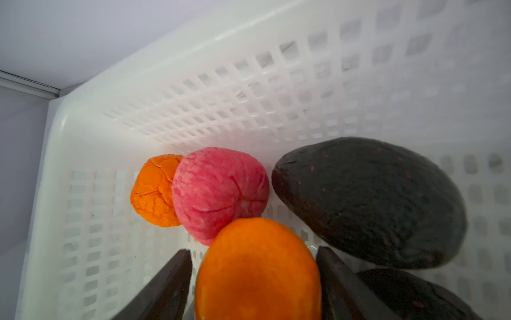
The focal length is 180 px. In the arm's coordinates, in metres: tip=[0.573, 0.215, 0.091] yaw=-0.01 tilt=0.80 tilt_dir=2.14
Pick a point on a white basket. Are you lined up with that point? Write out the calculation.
White basket: pixel (277, 76)
Where the gripper would land if it went straight down: (250, 257)
Offset right in the image ≈ 0.025 m
Offset up in the image ≈ 0.081 m
Image right, in the arm's axes = (cos(yaw), sin(yaw)) = (cos(-0.01), sin(-0.01)) = (1.000, -0.010)
Image up, in the arm's axes = (-sin(yaw), cos(yaw)) = (0.010, 1.000)
Move = offset right × image right + offset up × image up = 0.025 × (1.000, -0.010) + 0.081 × (0.010, 1.000) = (0.026, 0.081) m
Target = tip + move = (0.573, 0.215) + (0.026, 0.081) = (0.599, 0.296) m
Distance to move = √(0.026² + 0.081²) = 0.085 m
Lined up (within 0.02 m)? 0.085 ≥ 0.02, so no
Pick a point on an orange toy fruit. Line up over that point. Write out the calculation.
Orange toy fruit: pixel (258, 277)
Where the gripper would land if it went straight down: (250, 257)
Offset right in the image ≈ 0.014 m
Offset up in the image ≈ 0.001 m
Image right, in the arm's axes = (cos(yaw), sin(yaw)) = (cos(-0.01), sin(-0.01)) = (1.000, -0.010)
Image up, in the arm's axes = (-sin(yaw), cos(yaw)) = (0.010, 1.000)
Move = offset right × image right + offset up × image up = 0.014 × (1.000, -0.010) + 0.001 × (0.010, 1.000) = (0.014, 0.001) m
Target = tip + move = (0.573, 0.215) + (0.014, 0.001) = (0.587, 0.216) m
Distance to move = √(0.014² + 0.001²) = 0.014 m
Lined up already (within 0.02 m)? 0.014 < 0.02, so yes
